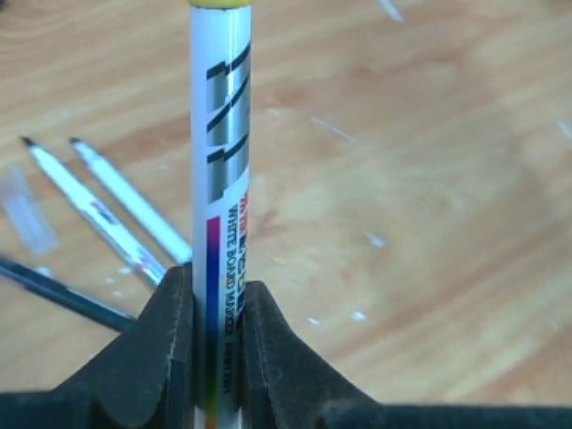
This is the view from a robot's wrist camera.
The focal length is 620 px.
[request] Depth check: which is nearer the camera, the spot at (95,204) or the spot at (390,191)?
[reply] The spot at (95,204) is nearer the lens.
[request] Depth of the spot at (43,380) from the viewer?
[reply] The spot at (43,380) sits about 27.3 cm away.
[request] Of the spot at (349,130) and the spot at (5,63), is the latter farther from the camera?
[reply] No
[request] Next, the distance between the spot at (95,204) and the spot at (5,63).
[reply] Just about 8.3 cm.
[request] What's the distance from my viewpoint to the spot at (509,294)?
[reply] Maybe 37.4 cm.
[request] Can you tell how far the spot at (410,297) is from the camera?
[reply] 35.0 cm from the camera.
